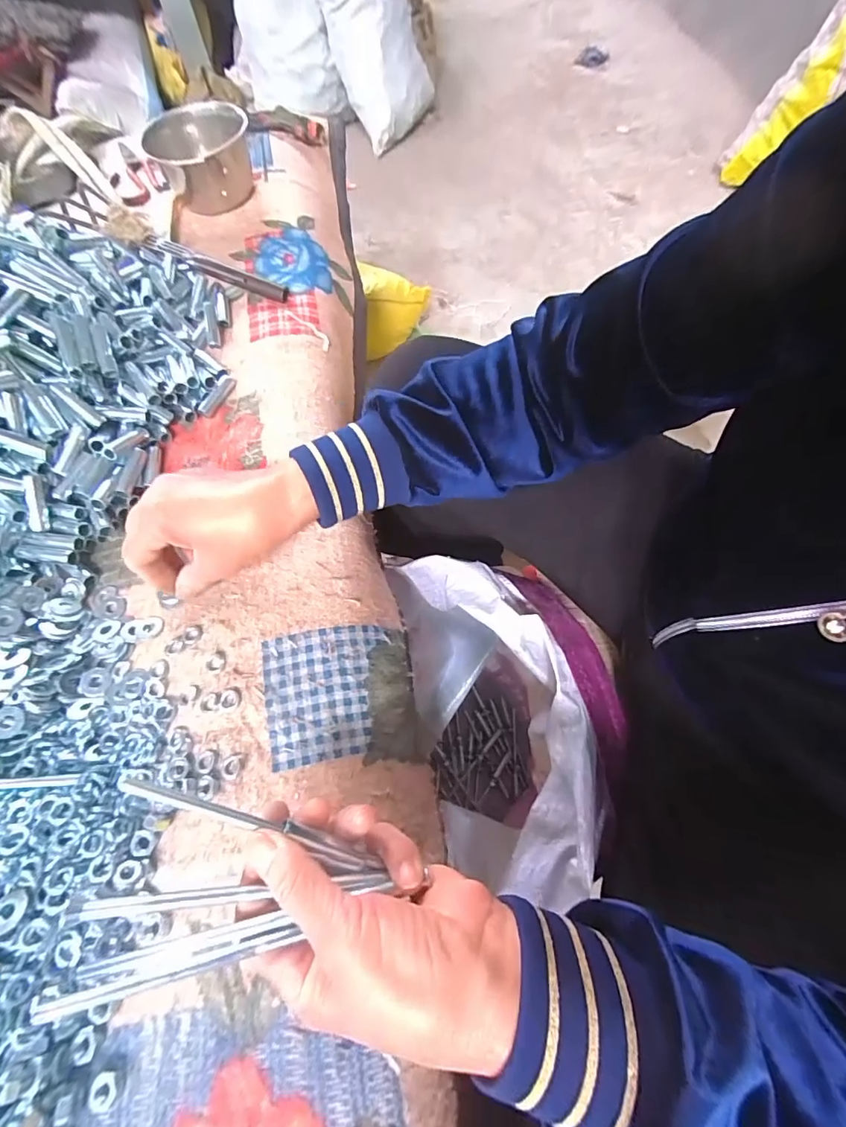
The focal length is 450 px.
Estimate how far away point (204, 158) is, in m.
0.503
